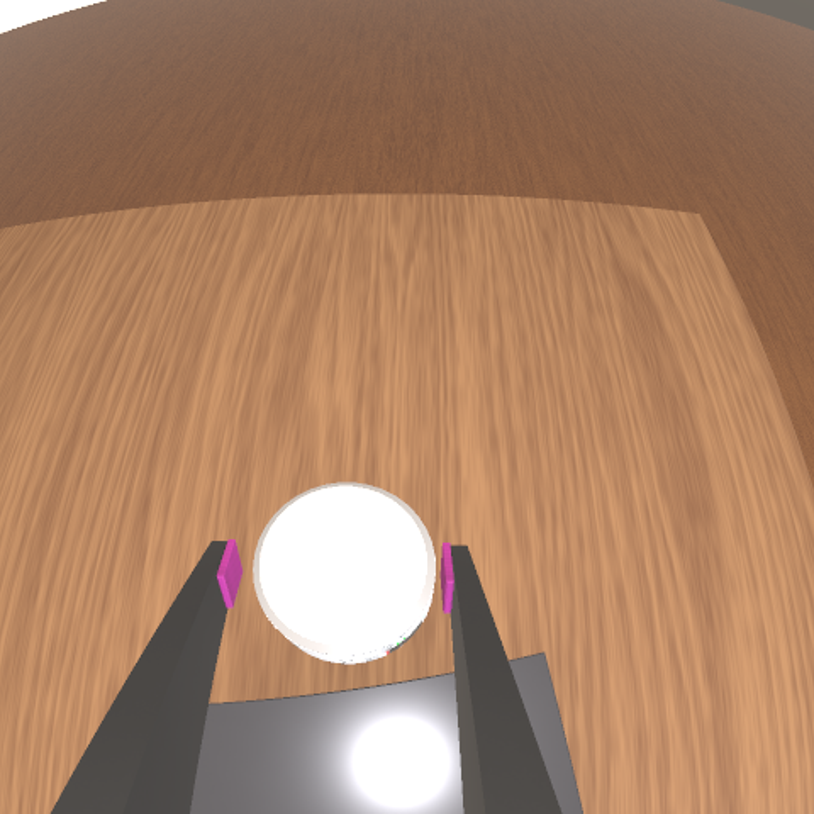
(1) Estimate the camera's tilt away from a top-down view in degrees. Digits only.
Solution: 34
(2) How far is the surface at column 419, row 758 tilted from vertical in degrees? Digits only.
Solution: 90
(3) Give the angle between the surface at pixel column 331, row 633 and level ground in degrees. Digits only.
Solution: 0
